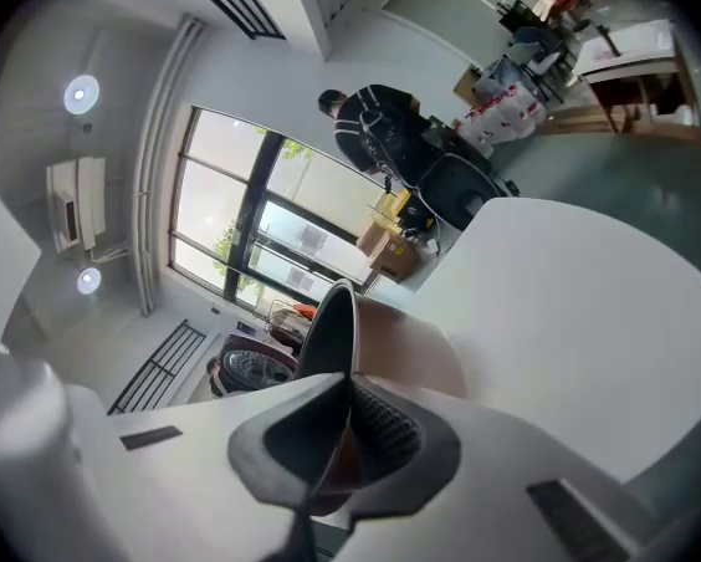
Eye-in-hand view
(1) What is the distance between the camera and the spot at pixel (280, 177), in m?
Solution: 2.67 m
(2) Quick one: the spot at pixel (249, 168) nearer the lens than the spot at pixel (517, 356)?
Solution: No
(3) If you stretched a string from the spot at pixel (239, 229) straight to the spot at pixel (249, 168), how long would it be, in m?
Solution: 1.08 m
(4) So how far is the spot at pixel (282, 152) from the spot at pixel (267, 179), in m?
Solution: 0.49 m
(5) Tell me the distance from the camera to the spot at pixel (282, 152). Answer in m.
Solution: 2.48 m
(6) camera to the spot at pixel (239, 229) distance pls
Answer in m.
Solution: 3.06 m
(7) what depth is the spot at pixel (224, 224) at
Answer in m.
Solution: 3.06 m
